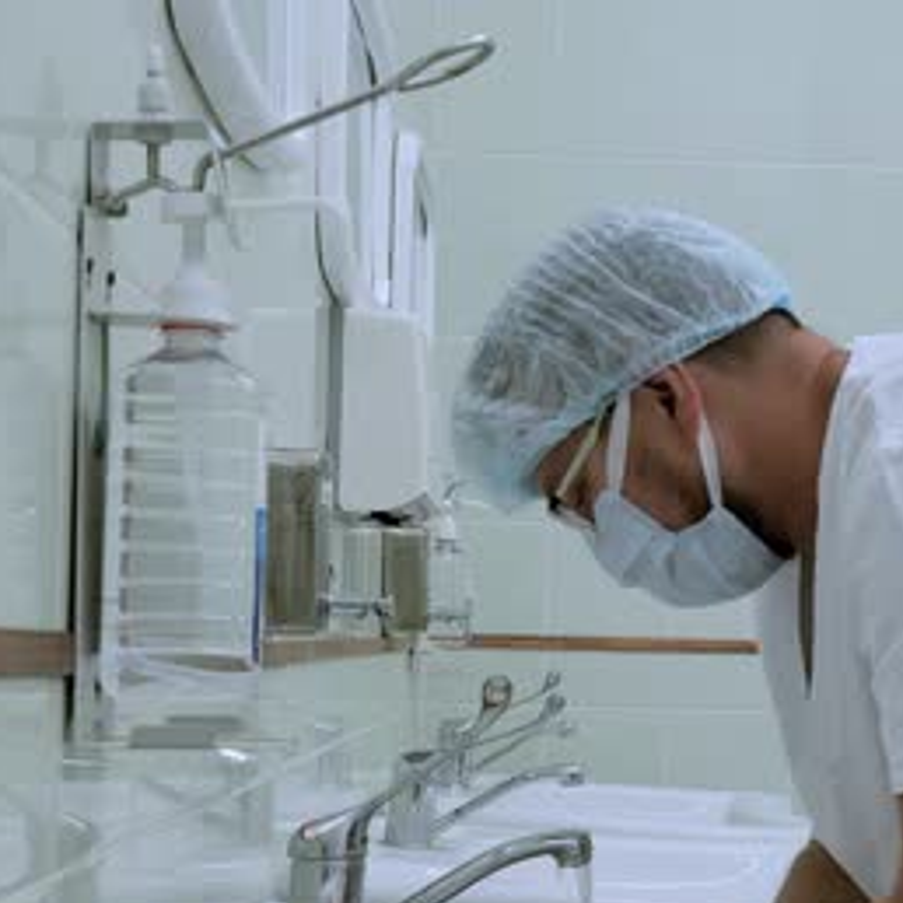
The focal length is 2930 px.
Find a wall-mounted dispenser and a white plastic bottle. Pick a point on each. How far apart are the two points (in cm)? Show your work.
Wall-mounted dispenser: at (215, 439), depth ≈ 164.2 cm
White plastic bottle: at (190, 512), depth ≈ 163.0 cm
Offset in the image plane ≈ 4.3 cm
Depth offset = 164.2 - 163.0 = 1.2 cm
Distance = √(offset in the image plane² + depth offset²) = √(4.3² + 1.2²) = 4.5 cm
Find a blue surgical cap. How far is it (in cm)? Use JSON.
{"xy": [600, 334], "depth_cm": 194.2}
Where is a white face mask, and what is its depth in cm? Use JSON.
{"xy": [677, 551], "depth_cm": 201.4}
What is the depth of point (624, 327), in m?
1.938
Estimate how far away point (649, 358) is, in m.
1.942
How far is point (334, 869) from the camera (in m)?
1.931
